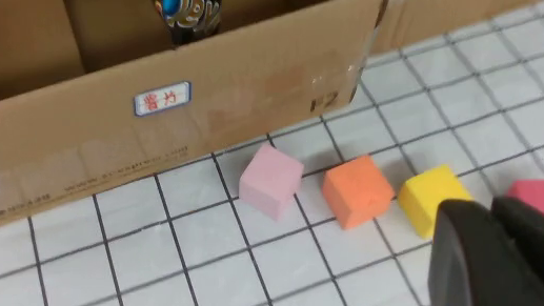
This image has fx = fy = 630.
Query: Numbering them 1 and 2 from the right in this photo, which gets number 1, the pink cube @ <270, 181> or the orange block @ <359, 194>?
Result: the orange block
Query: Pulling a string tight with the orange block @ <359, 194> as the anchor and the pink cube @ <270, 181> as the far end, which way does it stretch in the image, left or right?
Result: left
